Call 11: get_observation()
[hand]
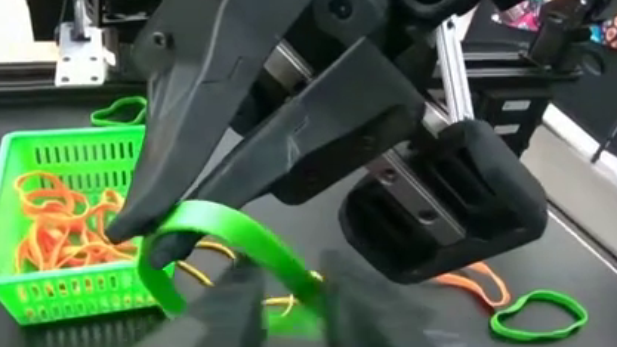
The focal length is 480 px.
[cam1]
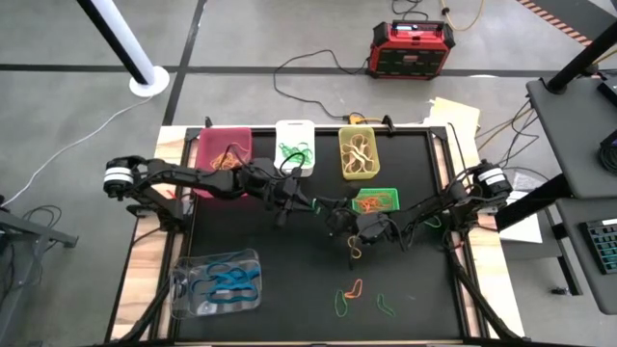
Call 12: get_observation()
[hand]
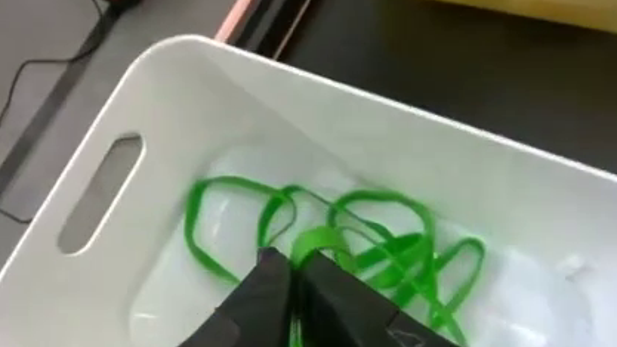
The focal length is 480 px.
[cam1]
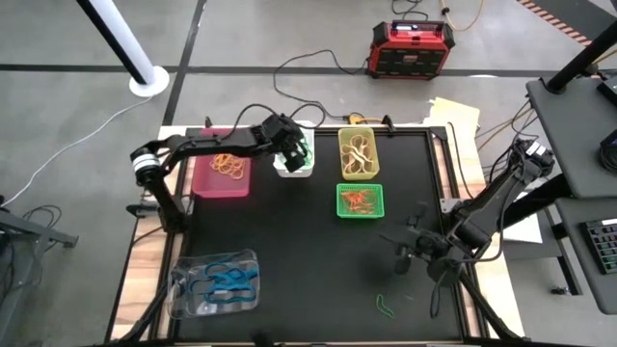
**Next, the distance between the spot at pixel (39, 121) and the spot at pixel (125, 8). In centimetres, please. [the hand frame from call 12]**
45.3 cm.

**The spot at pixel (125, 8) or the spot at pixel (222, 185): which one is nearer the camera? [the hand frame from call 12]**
The spot at pixel (222, 185).

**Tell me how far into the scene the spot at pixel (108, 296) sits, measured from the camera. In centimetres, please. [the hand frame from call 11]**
27.5 cm.

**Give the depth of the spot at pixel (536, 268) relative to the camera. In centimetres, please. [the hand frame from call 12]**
19.7 cm.

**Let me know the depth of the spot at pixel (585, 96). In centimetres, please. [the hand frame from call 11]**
254.0 cm.

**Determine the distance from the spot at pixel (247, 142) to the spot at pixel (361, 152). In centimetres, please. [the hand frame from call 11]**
4.2 cm.

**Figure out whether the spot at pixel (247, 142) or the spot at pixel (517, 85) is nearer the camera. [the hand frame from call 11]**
The spot at pixel (247, 142).

